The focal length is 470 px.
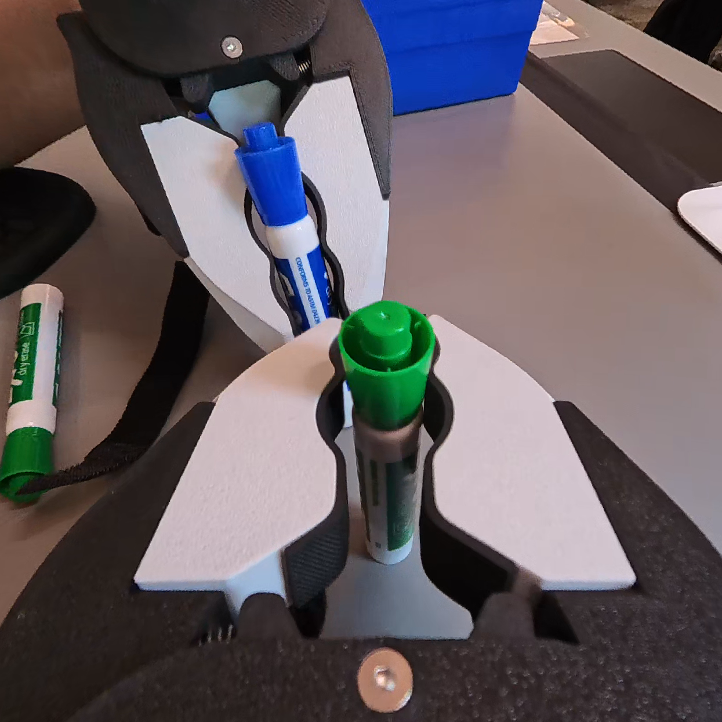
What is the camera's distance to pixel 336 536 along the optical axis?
2.88 inches

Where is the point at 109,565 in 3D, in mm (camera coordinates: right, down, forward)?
(-34, 28, 67)

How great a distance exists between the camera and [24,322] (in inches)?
9.39

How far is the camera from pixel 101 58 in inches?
5.48

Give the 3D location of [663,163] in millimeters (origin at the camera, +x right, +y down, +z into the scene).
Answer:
(230, -149, 337)

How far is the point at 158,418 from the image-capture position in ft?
0.709

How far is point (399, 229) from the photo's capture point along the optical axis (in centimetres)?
30.0

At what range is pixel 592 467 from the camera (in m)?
0.078

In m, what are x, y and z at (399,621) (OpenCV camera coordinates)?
(0.014, 0.089, 0.162)

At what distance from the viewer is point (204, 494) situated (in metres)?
0.077

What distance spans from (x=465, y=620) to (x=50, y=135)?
337 millimetres

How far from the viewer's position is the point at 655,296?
25.1 centimetres

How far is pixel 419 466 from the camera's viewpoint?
19.5 centimetres
